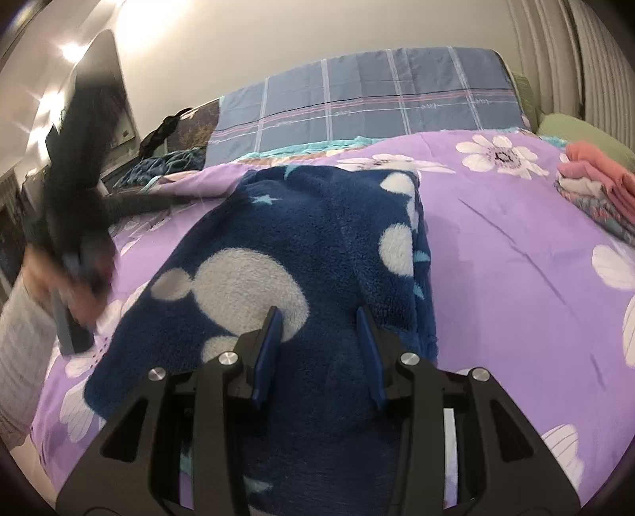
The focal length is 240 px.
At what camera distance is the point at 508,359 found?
10.6 centimetres

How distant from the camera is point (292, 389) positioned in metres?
0.088

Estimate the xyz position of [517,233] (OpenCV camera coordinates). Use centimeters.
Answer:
(19.4, -1.9, 17.8)

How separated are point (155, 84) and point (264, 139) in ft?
4.075

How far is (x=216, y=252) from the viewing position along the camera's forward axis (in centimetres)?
13.6

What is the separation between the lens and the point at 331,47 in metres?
0.901

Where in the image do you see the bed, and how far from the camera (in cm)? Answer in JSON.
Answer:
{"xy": [508, 246], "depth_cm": 17.0}

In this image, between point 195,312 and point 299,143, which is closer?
point 195,312

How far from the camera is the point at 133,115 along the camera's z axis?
136.6cm

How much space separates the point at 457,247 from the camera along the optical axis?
0.636 feet

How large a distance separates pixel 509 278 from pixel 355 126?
0.895 metres

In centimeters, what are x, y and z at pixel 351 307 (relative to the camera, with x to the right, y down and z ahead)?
(1.7, 2.6, 11.6)

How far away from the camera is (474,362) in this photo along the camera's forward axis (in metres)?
0.116

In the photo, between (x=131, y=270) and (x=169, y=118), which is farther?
(x=169, y=118)

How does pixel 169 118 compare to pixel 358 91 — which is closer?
pixel 358 91

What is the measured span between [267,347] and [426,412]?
0.202 ft

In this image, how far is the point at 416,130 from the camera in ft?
2.704

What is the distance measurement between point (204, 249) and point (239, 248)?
0.024m
